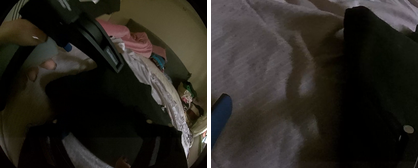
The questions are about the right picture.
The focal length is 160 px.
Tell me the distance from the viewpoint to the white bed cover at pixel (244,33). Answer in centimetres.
13.8

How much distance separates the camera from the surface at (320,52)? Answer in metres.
0.145

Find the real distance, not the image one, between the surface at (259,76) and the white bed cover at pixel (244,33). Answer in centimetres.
4.9

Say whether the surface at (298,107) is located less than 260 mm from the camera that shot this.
Yes

